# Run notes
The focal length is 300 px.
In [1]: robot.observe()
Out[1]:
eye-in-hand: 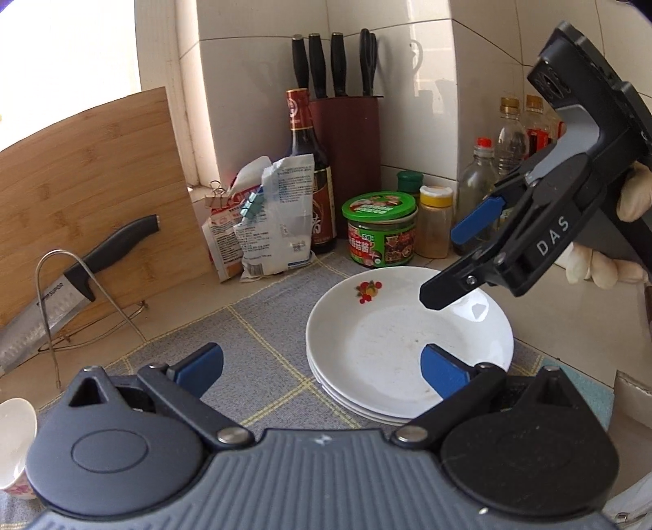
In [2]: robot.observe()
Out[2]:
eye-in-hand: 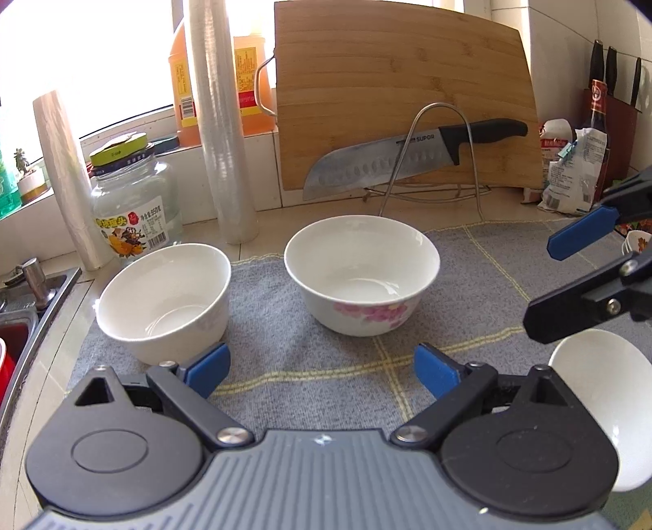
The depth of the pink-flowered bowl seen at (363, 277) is 261 millimetres.
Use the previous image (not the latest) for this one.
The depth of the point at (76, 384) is 67 millimetres.
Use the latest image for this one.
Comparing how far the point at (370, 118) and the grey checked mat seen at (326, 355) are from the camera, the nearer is the grey checked mat seen at (326, 355).
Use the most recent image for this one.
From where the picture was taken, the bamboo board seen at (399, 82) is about 293 millimetres away.
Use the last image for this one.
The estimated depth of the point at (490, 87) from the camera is 295 millimetres.
